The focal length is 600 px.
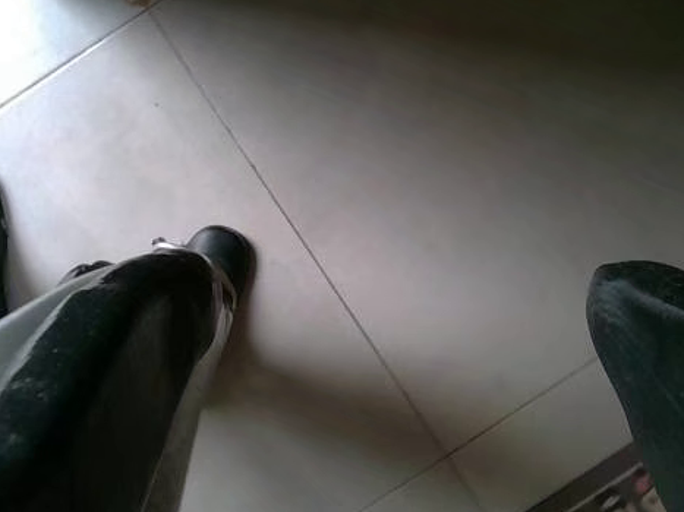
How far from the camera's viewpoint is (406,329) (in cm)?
64.7

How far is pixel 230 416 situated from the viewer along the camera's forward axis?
2.143ft

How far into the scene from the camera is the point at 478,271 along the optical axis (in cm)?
64.6

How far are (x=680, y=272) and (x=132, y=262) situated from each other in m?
0.077

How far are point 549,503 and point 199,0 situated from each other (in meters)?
0.665

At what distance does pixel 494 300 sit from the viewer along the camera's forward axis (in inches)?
25.58

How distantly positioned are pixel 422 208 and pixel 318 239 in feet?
0.378

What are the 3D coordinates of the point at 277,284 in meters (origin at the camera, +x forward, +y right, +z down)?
(0.636, -0.069, 0.030)

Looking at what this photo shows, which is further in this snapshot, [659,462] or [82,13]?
[82,13]

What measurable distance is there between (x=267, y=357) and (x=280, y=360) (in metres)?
0.015

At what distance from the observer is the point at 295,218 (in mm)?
626

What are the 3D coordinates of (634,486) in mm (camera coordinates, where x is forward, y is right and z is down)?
(674, 330, 259)

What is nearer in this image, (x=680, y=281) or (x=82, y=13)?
(x=680, y=281)

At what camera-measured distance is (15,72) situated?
1.936 ft

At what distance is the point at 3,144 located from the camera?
0.599m

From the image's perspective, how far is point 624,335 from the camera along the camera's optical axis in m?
0.087

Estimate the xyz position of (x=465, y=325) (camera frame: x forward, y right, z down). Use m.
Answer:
(0.650, 0.134, 0.076)

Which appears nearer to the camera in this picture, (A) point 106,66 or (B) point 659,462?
(B) point 659,462

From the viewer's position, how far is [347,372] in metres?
0.650

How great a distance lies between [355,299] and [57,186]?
332mm
